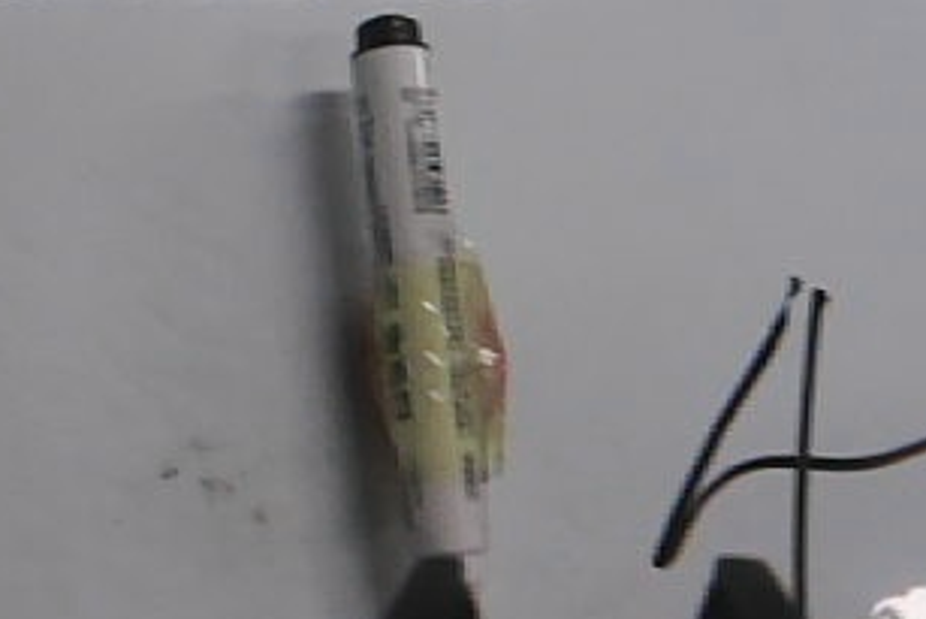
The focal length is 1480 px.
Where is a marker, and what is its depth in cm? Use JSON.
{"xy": [438, 345], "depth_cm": 28.0}
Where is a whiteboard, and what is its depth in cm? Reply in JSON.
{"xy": [7, 484], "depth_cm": 26.2}
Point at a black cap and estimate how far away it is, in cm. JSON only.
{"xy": [378, 31], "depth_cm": 29.3}
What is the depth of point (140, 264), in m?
0.281
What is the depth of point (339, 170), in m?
0.305
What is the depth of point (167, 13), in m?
0.294
